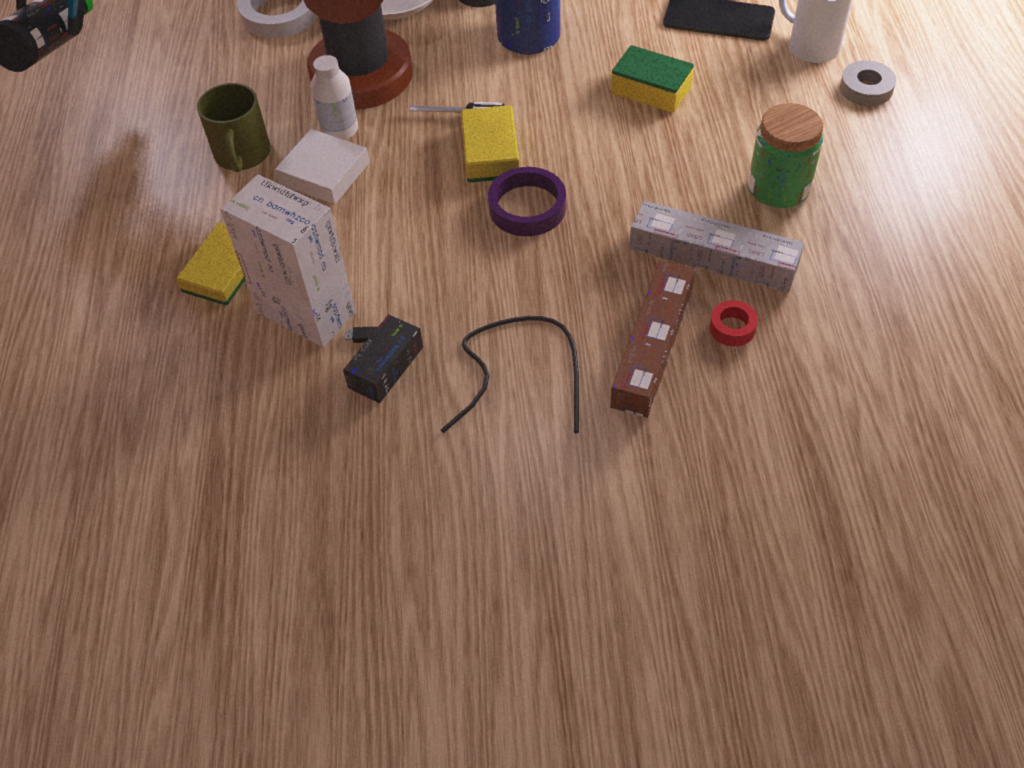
**How do the sponge at pixel x=213, y=269 and the spot at pixel x=923, y=53 compare, which is closer to the camera?**
The sponge at pixel x=213, y=269

**How do the box at pixel x=716, y=246 and the spot at pixel x=746, y=73 compare, which is closer to the camera?**
The box at pixel x=716, y=246

**How do the spot at pixel x=426, y=3 and the spot at pixel x=789, y=130 compare, which is closer to the camera?**
The spot at pixel x=789, y=130

**Depth to the spot at pixel x=478, y=156, please. (Unit: m)**
1.38 metres

**Not the pixel distance, the real one: how far is the box at pixel x=716, y=246 from the sponge at pixel x=213, y=269 (m)?**
0.59 metres

**Give me the depth of the spot at pixel x=829, y=115. (Unit: m)**
1.44 metres

**Estimate depth: the spot at pixel x=243, y=173. (Unit: m)**
1.42 metres

